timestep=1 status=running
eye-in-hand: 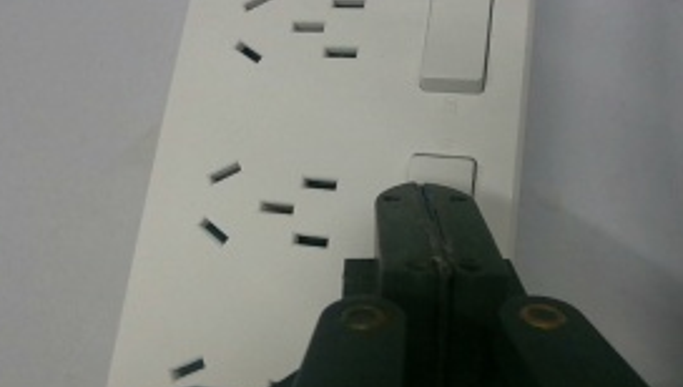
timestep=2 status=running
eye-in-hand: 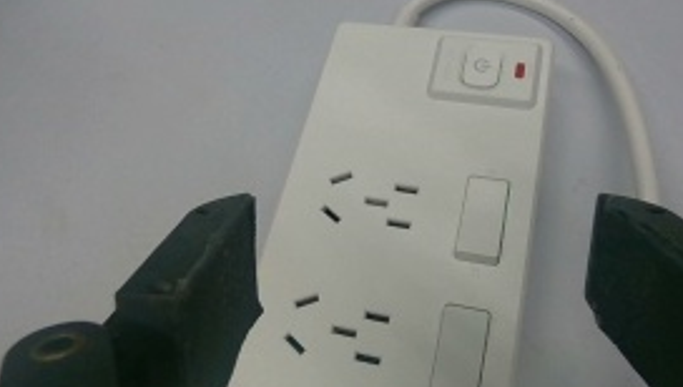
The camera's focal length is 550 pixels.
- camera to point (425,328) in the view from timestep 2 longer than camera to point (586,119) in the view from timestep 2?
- nope
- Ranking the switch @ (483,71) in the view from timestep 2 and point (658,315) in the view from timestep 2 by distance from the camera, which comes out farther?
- the switch @ (483,71) in the view from timestep 2
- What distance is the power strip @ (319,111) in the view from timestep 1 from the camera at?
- about 4.9 inches
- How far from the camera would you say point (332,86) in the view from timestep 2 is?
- about 8.2 inches
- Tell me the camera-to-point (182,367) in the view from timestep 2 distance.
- about 2.7 inches
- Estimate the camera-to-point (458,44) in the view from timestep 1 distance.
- about 4.6 inches
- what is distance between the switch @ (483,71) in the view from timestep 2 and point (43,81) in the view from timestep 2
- about 8.3 inches
